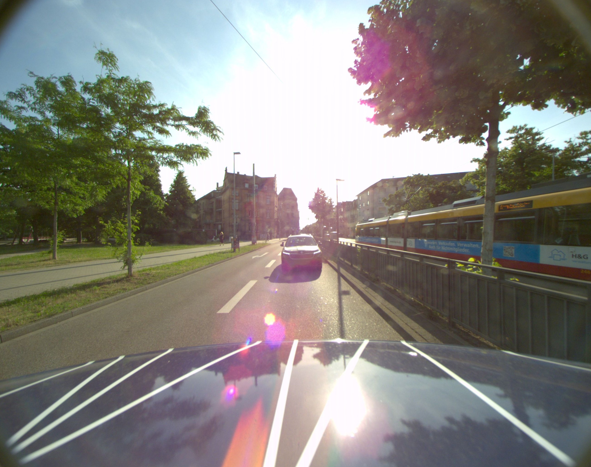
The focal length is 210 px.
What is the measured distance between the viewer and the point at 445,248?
11.7 meters

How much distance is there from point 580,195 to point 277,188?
57.9 meters

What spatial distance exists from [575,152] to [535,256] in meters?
22.1

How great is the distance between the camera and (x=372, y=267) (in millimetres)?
5869

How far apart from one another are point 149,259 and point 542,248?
18.6 metres

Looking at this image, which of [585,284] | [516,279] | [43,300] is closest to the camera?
[43,300]

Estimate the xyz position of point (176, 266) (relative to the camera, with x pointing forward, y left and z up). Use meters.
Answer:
(10.59, 6.03, -1.66)

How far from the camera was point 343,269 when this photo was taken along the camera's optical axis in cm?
886

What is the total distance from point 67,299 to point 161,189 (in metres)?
28.8

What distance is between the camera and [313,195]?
72.5ft

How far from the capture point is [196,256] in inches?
599

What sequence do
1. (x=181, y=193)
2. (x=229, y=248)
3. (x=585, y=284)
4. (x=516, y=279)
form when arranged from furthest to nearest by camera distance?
(x=181, y=193), (x=229, y=248), (x=516, y=279), (x=585, y=284)

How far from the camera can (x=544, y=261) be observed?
22.9 feet

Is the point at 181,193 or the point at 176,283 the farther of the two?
the point at 181,193

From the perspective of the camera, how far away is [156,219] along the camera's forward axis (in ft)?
91.5

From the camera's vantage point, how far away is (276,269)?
32.8 ft

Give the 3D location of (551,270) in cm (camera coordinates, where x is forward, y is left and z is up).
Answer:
(675, -836, -119)

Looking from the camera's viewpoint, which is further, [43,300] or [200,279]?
[200,279]

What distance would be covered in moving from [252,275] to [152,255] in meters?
10.3

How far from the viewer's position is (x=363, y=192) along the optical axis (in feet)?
229

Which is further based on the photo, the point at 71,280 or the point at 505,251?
the point at 505,251

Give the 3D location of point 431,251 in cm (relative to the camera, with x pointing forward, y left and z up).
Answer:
(1296, -848, -113)

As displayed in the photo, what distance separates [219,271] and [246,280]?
112 inches
